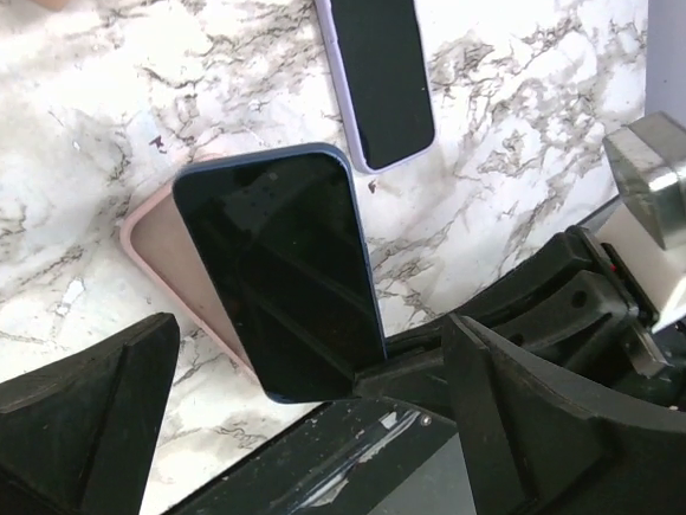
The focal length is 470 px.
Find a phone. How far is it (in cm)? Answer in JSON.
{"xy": [270, 217], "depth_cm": 18.4}
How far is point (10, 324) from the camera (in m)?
0.22
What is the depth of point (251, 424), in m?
0.31
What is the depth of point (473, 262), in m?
0.43
